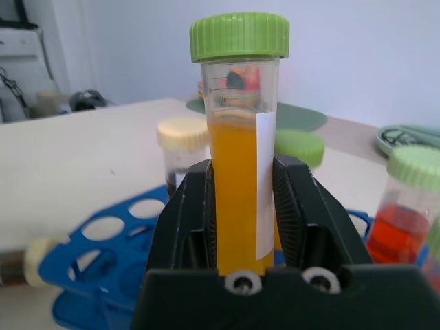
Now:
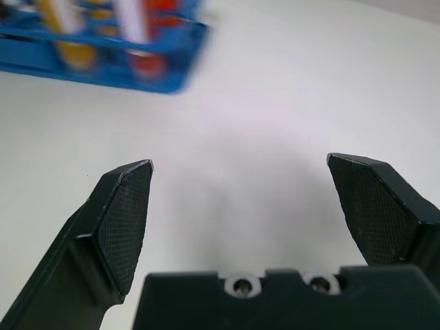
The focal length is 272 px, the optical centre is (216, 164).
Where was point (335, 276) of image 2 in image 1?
on the gripper
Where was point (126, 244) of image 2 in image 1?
on the gripper
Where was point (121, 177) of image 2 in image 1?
on the gripper
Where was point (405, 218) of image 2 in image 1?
on the gripper
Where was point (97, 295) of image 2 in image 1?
on the gripper
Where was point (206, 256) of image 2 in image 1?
out of view
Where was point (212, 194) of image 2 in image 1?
out of view
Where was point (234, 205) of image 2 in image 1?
out of view
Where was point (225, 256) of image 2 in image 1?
out of view
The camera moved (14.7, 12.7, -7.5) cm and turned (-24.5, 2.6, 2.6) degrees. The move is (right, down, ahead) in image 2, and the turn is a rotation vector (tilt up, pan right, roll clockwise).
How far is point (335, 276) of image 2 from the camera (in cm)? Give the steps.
In image 1: it moves with the camera, so can't triangulate
Depth by eye: about 5.5 cm
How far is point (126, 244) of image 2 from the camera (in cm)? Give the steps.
In image 1: it moves with the camera, so can't triangulate
Depth by eye: about 7.5 cm
